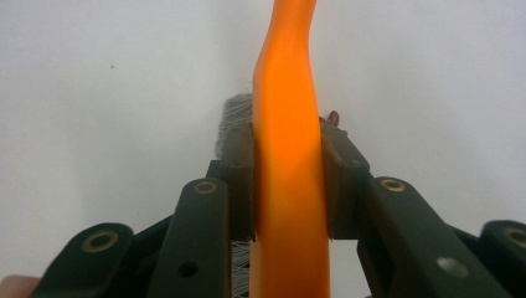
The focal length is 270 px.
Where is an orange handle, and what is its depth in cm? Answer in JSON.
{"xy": [289, 262], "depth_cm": 7.9}
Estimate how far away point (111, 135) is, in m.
0.155
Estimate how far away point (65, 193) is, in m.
0.145
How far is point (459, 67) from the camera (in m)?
0.177
